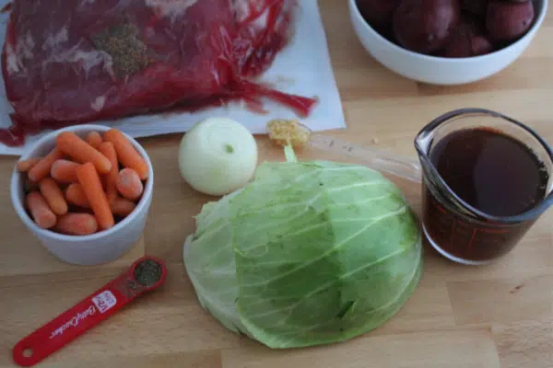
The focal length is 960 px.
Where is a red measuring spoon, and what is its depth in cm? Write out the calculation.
Pixel: (90, 310)
Edge pixels: (15, 362), (164, 264)
Size in the image = √((164 − 15)² + (362 − 264)²) = 178 px
True size ≈ 14.0 cm
Depth = focal length × true size ÷ size in the image = 960 × 14.0 ÷ 178 = 75.5 cm
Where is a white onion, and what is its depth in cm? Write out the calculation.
Pixel: (217, 156)
Edge pixels: (182, 175), (254, 138)
Size in the image = √((254 − 182)² + (175 − 138)²) = 81 px
True size ≈ 6.9 cm
Depth = focal length × true size ÷ size in the image = 960 × 6.9 ÷ 81 = 81.8 cm
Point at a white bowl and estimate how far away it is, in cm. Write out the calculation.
Pixel: (92, 242)
Edge pixels: (22, 155), (127, 249)
Size in the image = √((127 − 22)² + (249 − 155)²) = 141 px
True size ≈ 11.1 cm
Depth = focal length × true size ÷ size in the image = 960 × 11.1 ÷ 141 = 75.6 cm
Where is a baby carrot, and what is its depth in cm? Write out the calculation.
Pixel: (95, 194)
Edge pixels: (83, 164), (108, 228)
Size in the image = √((108 − 83)² + (228 − 164)²) = 69 px
True size ≈ 5.3 cm
Depth = focal length × true size ÷ size in the image = 960 × 5.3 ÷ 69 = 73.7 cm
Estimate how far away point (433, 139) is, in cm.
77.7
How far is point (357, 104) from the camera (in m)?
0.887
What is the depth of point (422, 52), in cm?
86.8
